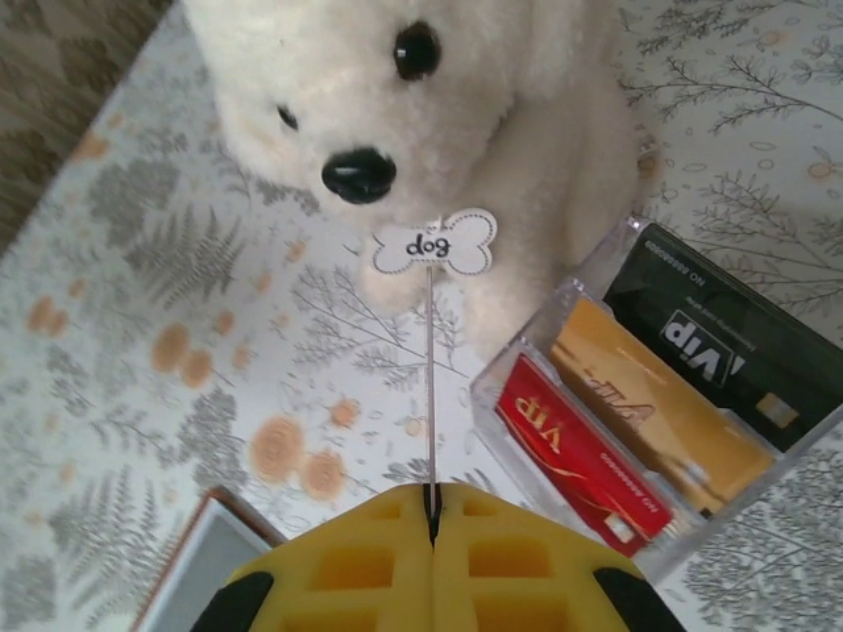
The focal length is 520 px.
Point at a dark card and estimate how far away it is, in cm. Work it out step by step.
Location: (759, 365)
Opposite edges: (695, 386), (758, 294)
Size in pixels = √((758 - 695)² + (386 - 294)²) = 112 px
Real size ≈ 4.0 cm
Depth = focal length · real size / size in pixels = 520 · 4.0 / 112 = 18.6 cm
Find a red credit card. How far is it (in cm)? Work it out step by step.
Location: (589, 473)
Opposite edges: (509, 380), (650, 541)
Size in pixels = √((650 - 509)² + (541 - 380)²) = 214 px
Real size ≈ 8.4 cm
Depth = focal length · real size / size in pixels = 520 · 8.4 / 214 = 20.4 cm
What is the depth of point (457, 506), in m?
0.08
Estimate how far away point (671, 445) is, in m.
0.19
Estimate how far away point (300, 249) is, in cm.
38.1
